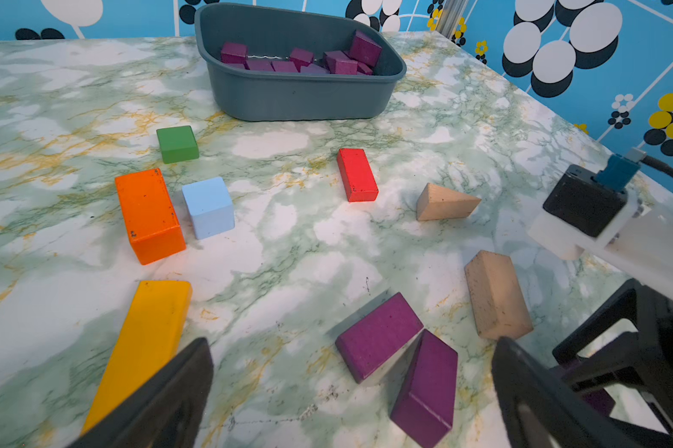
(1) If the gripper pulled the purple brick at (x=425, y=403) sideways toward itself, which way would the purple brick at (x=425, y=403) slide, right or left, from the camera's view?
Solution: Left.
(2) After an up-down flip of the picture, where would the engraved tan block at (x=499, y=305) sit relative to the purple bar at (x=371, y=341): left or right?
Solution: Right.
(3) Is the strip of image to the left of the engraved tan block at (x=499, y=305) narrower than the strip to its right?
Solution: No.
